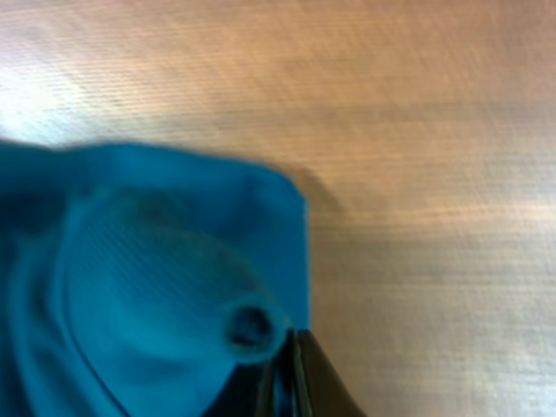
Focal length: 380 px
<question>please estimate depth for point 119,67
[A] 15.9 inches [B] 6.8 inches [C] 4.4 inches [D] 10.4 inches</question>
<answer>B</answer>
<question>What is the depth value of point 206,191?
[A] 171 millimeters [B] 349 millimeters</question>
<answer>A</answer>
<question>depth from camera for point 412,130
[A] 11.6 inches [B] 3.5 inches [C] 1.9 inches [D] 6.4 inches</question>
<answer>D</answer>
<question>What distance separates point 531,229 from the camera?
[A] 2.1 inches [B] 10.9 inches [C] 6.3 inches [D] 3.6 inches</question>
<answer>C</answer>
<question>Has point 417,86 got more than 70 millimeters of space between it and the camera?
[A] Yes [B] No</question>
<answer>A</answer>
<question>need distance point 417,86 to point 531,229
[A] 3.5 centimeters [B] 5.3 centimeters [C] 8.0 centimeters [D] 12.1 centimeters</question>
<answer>C</answer>
